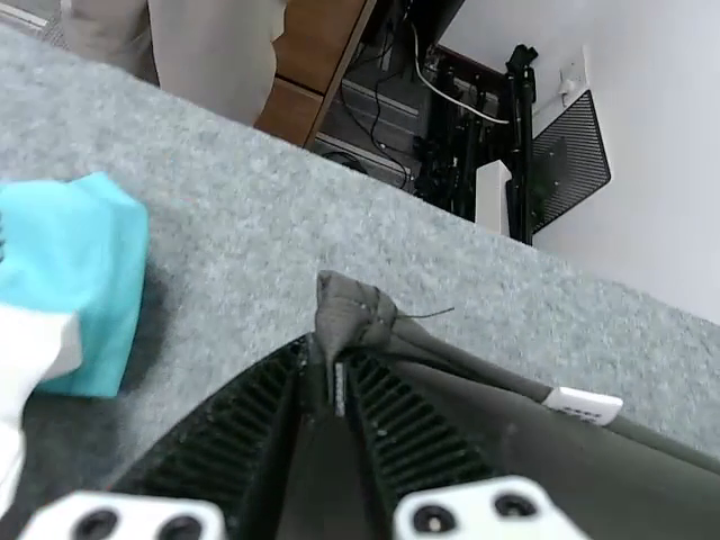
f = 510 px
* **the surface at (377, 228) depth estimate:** 0.332m
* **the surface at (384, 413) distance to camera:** 0.098m
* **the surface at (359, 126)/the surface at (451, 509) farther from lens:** the surface at (359, 126)
